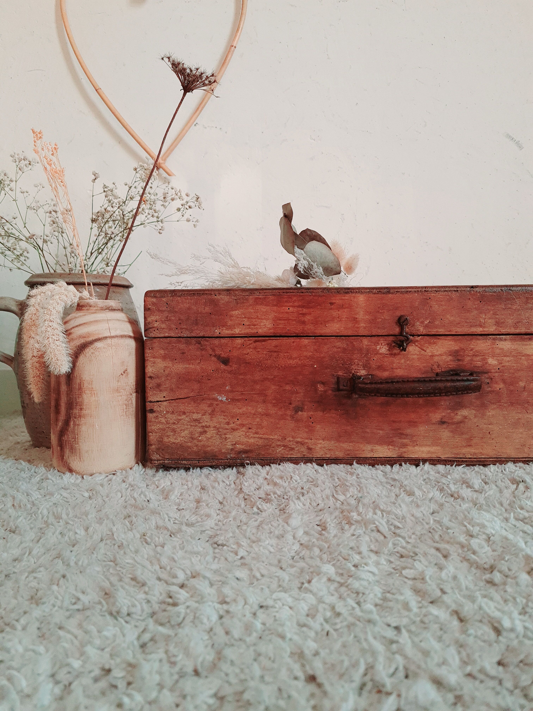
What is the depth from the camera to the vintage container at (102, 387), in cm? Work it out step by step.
Edge pixels: (90, 298), (90, 475)
Physical size across the view: about 20.5 cm
Size in pixels = 475 - 298 = 177 px
Focal length: about 530 px
Depth = focal length * physical size / size in pixels = 530 * 20.5 / 177 = 61.4 cm
